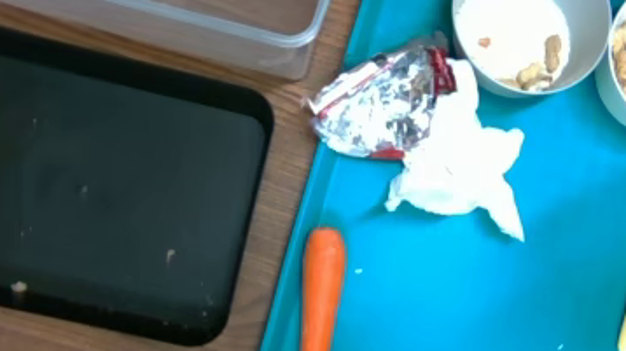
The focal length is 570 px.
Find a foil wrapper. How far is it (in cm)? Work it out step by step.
Pixel: (375, 107)
Opposite edges: (325, 140), (451, 73)
Apparent span = sqrt((451 - 325)^2 + (140 - 73)^2) = 143 px
True span ≈ 10.4 cm
Depth = focal length * true span / apparent span = 570 * 10.4 / 143 = 41.5 cm
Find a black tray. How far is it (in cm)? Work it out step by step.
Pixel: (48, 187)
Opposite edges: (18, 308), (81, 49)
Apparent span = sqrt((81 - 18)^2 + (308 - 49)^2) = 267 px
True span ≈ 19.7 cm
Depth = focal length * true span / apparent span = 570 * 19.7 / 267 = 42.1 cm
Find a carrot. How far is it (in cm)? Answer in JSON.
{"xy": [324, 255], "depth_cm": 40.8}
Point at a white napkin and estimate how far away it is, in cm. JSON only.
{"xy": [448, 184], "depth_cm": 41.3}
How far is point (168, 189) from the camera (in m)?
0.43
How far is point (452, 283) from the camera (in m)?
0.44
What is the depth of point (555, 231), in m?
0.45
